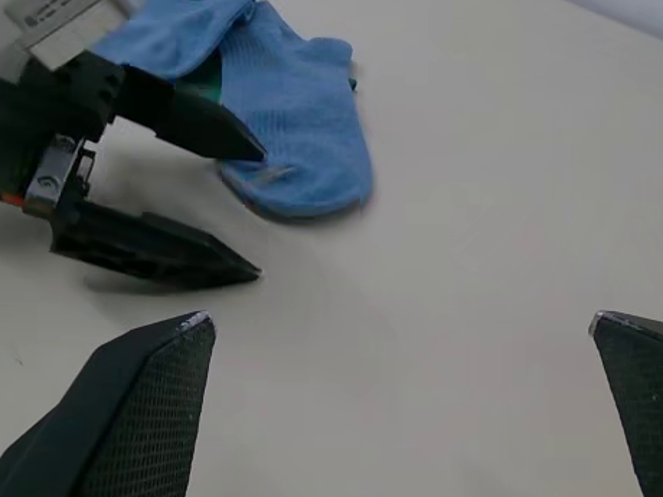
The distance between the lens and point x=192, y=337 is 3.6 inches.
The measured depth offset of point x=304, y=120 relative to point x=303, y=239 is 2.0 inches.
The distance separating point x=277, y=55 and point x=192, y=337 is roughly 13.5 inches.
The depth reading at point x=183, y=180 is 12.2 inches.
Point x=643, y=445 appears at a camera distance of 3.2 inches.
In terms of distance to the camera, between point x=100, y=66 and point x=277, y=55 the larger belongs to point x=277, y=55.
